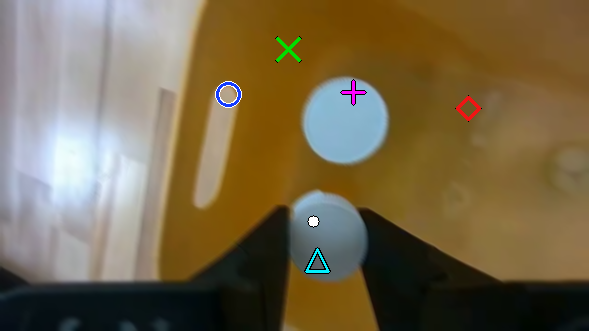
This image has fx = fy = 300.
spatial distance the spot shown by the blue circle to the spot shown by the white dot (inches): 4.2
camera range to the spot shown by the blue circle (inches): 6.6
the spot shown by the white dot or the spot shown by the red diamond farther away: spot shown by the red diamond
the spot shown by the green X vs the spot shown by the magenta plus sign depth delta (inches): 1.2
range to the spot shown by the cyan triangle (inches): 3.6
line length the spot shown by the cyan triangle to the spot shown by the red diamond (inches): 3.9
